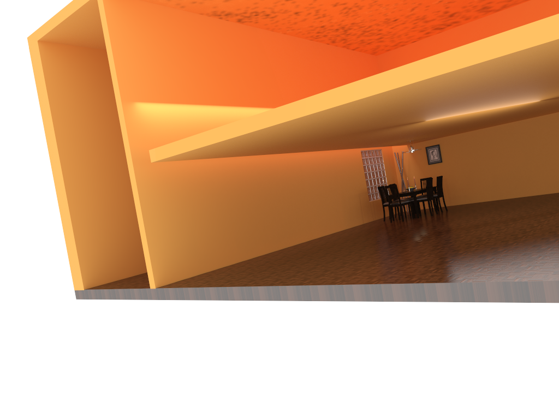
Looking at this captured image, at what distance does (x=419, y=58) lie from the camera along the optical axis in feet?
39.7

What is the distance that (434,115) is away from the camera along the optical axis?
6.85m

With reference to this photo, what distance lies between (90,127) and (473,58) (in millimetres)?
6803

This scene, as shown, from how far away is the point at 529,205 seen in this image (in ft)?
29.7

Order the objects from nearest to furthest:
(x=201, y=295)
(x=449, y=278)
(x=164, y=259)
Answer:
(x=449, y=278), (x=201, y=295), (x=164, y=259)

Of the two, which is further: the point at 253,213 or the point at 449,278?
the point at 253,213

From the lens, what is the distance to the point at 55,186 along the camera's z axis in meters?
8.24

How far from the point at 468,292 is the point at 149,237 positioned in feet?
14.5

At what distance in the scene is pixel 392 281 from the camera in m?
4.53

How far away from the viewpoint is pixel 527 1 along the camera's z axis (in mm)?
10444

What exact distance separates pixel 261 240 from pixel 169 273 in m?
2.04

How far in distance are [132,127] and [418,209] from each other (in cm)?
663

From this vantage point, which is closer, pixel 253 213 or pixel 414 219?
pixel 253 213

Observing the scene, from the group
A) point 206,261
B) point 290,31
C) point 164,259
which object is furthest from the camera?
point 290,31

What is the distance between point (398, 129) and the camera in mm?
7855

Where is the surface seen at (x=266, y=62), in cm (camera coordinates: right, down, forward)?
(-25, -282, 927)

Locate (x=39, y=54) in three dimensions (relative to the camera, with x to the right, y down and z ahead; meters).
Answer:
(-3.97, -2.56, 8.00)

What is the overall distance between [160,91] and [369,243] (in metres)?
3.97

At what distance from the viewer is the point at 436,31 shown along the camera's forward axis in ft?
37.8

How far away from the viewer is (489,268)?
4366 millimetres

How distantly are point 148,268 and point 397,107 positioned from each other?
4.00 m

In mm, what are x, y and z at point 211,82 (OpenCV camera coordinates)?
(-1137, -2133, 8100)

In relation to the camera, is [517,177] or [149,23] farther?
[517,177]
